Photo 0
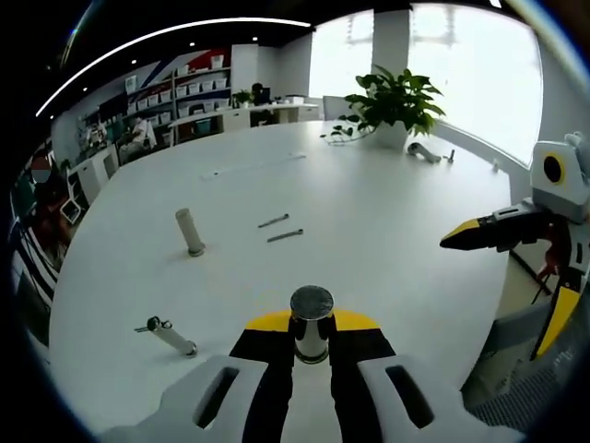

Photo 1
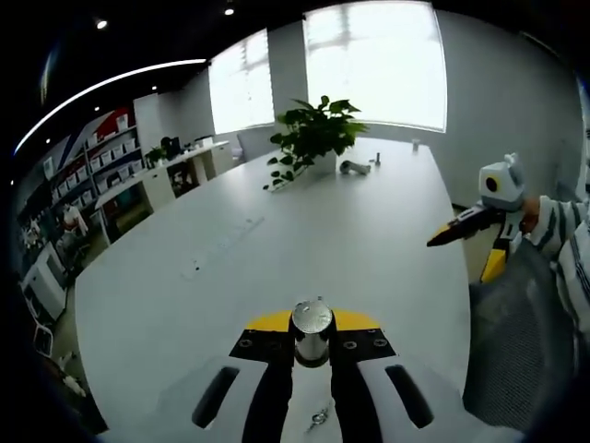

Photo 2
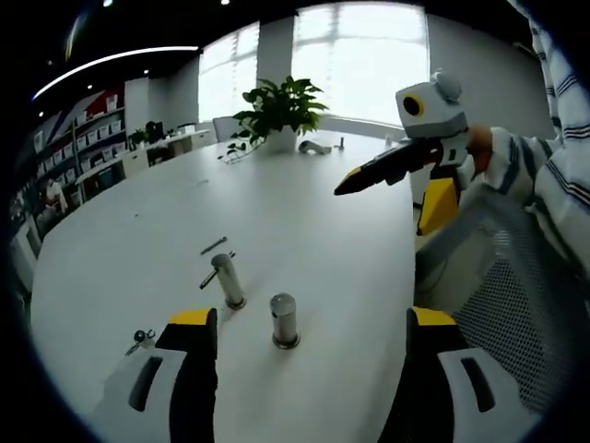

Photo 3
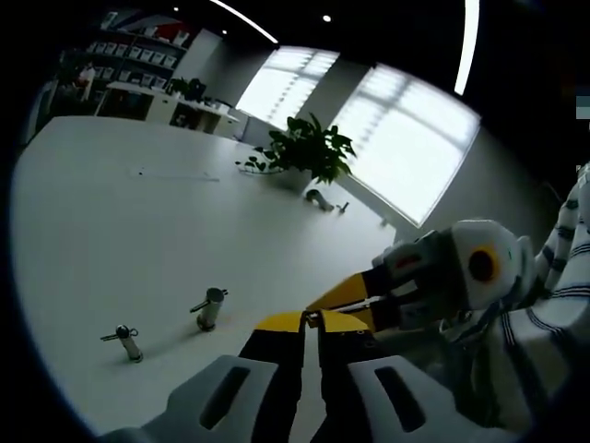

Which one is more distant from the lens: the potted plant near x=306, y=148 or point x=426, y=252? potted plant near x=306, y=148
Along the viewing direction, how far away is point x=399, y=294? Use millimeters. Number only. 142
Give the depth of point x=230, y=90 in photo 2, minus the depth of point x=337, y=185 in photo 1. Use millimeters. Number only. 1928
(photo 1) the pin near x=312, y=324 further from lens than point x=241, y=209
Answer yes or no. no
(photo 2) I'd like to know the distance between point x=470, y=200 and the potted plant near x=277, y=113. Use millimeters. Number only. 781
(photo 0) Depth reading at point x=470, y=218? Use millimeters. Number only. 338
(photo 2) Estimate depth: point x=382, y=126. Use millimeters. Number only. 1984
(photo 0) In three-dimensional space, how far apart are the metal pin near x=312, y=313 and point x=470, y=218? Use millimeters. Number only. 460
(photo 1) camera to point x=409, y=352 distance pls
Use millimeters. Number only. 221
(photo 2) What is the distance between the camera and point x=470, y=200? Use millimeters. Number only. 206
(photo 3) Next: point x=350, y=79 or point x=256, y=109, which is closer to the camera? point x=350, y=79
